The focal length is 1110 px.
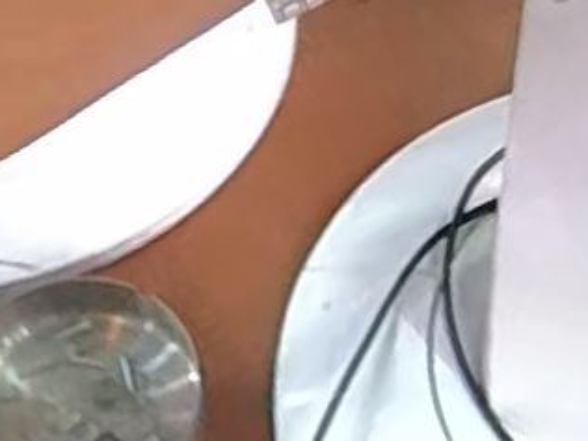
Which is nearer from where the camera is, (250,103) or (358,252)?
(358,252)

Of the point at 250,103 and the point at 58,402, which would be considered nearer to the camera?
the point at 58,402

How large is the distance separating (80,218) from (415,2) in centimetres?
23.7

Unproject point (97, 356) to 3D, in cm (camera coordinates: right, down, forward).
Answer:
(-9.3, 6.5, 53.5)

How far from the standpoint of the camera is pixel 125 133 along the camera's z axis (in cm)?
55.0

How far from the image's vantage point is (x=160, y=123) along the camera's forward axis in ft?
1.820

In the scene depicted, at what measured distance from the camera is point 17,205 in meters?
0.549

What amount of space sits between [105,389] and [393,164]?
0.179 m

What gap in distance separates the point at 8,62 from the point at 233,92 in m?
0.334

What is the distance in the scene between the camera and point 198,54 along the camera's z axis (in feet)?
1.863

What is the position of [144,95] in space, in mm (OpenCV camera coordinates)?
(-73, -61, 549)

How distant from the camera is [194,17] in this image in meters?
0.266

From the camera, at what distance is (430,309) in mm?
483

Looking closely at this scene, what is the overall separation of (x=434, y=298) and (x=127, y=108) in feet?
0.587

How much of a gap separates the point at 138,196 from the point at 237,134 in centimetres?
6.2

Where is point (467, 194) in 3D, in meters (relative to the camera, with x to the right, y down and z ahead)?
(0.078, -0.012, 0.492)

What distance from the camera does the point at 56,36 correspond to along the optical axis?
25.1 centimetres

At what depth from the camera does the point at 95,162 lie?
0.550 m

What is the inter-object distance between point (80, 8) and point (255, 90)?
343 mm

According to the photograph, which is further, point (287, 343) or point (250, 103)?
point (250, 103)

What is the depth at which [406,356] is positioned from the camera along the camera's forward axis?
470 mm
